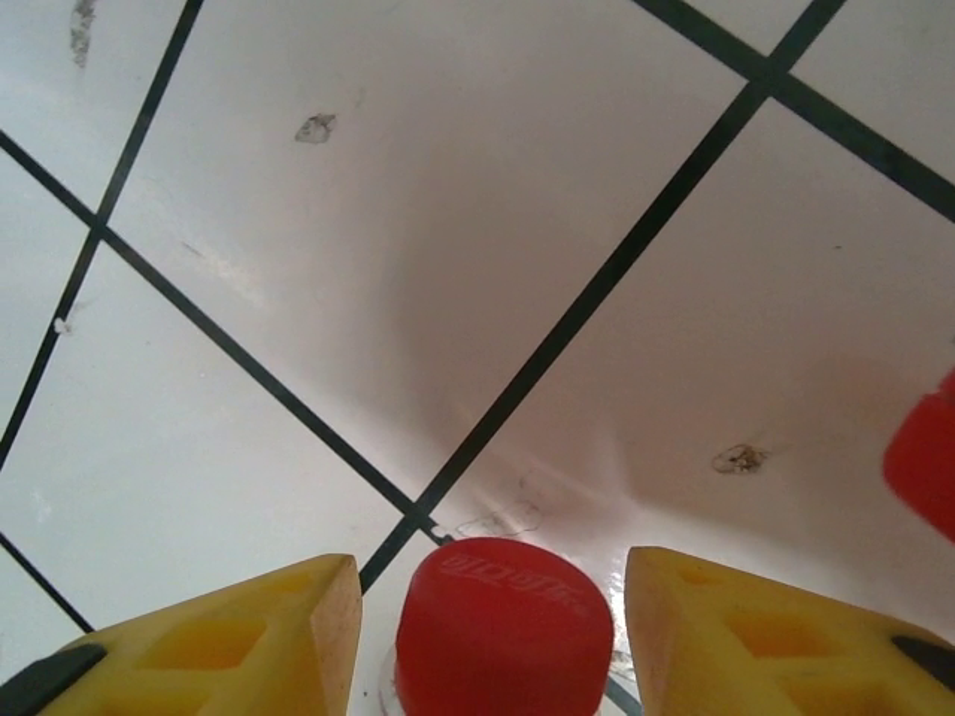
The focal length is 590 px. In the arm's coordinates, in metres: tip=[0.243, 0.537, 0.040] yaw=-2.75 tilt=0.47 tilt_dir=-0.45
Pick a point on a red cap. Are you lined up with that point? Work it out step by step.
Red cap: at (505, 633)
Where the gripper would land: (490, 581)
Gap right in the picture ≈ 0.005 m
Gap up in the picture ≈ -0.003 m
Picture right, in the arm's axes = (cos(yaw), sin(yaw)) = (cos(-2.75), sin(-2.75)) = (-0.924, -0.382)
Picture up, in the arm's axes = (-sin(yaw), cos(yaw)) = (0.382, -0.924)
Move = gap right · picture right + gap up · picture up = 0.005 · (-0.924, -0.382) + (-0.003) · (0.382, -0.924) = (-0.006, 0.001) m
Goal = tip + move = (0.243, 0.537) + (-0.006, 0.001) = (0.237, 0.538) m
Distance to move = √((-0.006)² + 0.001²) = 0.006 m
Lined up (within 0.02 m)? 0.006 < 0.02, so yes
